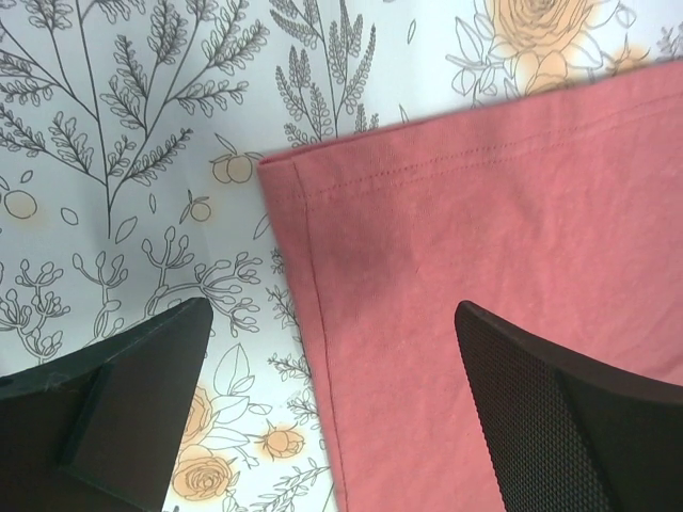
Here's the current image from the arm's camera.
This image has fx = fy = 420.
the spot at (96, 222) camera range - 139 millimeters
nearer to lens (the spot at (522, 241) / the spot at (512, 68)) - the spot at (512, 68)
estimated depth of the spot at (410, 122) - 156 millimeters
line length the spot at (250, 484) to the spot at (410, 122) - 179 millimeters
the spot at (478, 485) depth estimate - 248 millimeters
